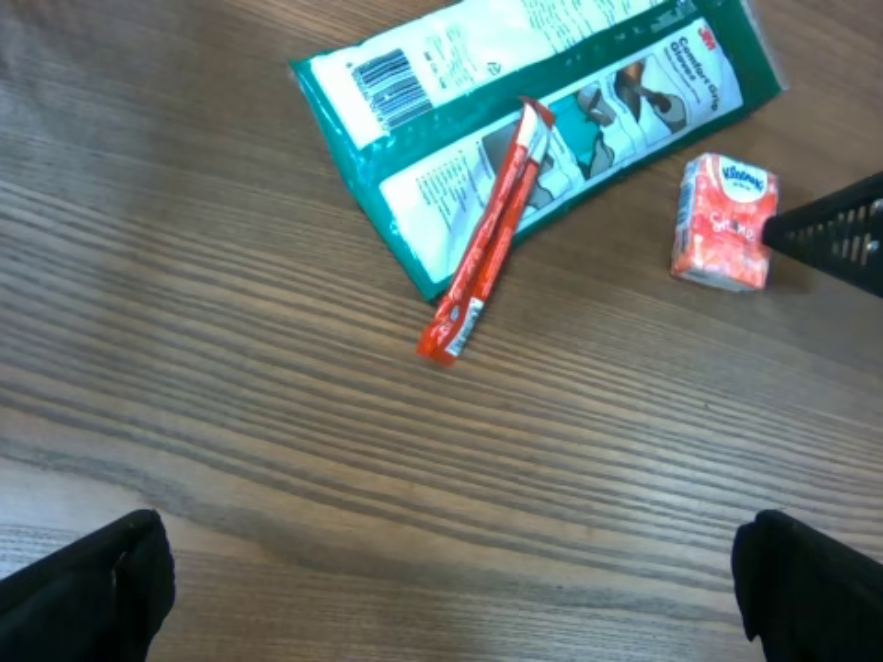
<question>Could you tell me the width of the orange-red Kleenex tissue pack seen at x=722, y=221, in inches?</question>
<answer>That'd be about 2.0 in.</answer>
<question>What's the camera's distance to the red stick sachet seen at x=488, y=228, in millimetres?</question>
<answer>Depth: 313 mm.</answer>
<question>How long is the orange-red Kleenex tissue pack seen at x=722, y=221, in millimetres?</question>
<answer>It comes to about 75 mm.</answer>
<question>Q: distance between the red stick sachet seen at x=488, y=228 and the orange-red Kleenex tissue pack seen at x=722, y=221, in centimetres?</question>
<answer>Around 14.4 cm.</answer>
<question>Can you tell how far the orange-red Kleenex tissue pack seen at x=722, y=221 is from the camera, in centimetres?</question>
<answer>Roughly 35.0 cm from the viewpoint.</answer>
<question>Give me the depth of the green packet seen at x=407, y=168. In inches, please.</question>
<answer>The green packet seen at x=407, y=168 sits about 12.3 in away.</answer>
